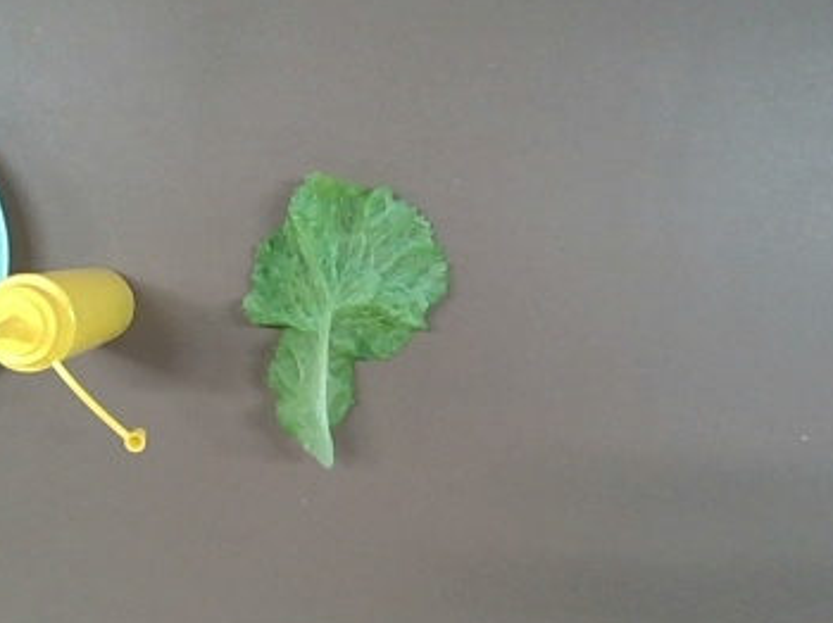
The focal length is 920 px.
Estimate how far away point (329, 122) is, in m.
0.56
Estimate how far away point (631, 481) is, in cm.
58.6
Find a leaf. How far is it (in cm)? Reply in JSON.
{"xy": [351, 277], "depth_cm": 55.5}
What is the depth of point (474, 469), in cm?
58.7
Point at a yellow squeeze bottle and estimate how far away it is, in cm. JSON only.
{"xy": [44, 317], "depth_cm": 42.9}
